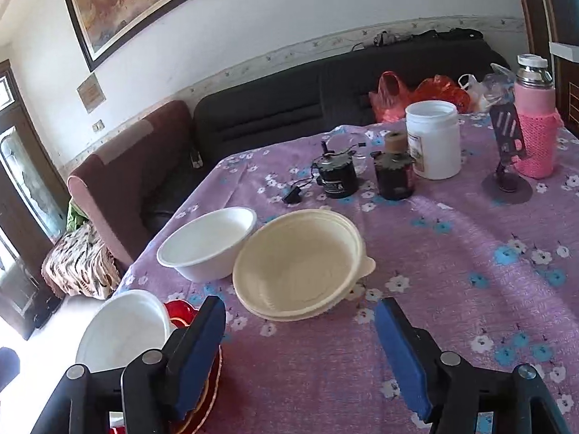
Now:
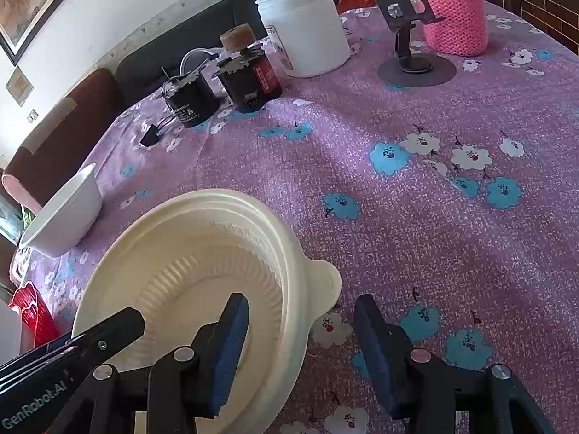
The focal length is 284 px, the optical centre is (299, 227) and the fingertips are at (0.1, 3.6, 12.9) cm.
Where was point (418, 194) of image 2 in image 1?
[519, 277]
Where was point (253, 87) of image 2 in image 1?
[403, 183]
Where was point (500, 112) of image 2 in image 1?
[558, 227]
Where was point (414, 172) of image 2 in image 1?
[519, 265]
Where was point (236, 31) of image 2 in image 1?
[398, 138]
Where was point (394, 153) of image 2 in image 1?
[509, 253]
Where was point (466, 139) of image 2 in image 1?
[539, 245]
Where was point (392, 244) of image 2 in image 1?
[505, 302]
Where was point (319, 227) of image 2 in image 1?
[469, 291]
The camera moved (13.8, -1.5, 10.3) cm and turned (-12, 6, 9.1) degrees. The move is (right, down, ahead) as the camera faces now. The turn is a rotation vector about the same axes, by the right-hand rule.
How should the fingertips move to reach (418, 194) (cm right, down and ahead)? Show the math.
Same point in image 1: (519, 277)
Lens distortion: too large to triangulate
Estimated depth ≈ 14.1 cm
Right of the camera ≈ 6.3 cm
Down from the camera ≈ -1.7 cm
Offset = (right, down, depth) - fingertips = (6.3, -1.7, 14.1) - (0.1, 3.6, 12.9) = (6.2, -5.3, 1.2) cm
Between the fingers? no
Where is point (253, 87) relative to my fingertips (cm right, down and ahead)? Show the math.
Same point in image 1: (403, 183)
Lens distortion: too large to triangulate
Estimated depth ≈ 26.6 cm
Right of the camera ≈ -4.7 cm
Down from the camera ≈ -14.5 cm
Offset = (right, down, depth) - fingertips = (-4.7, -14.5, 26.6) - (0.1, 3.6, 12.9) = (-4.8, -18.1, 13.7) cm
Between the fingers? no
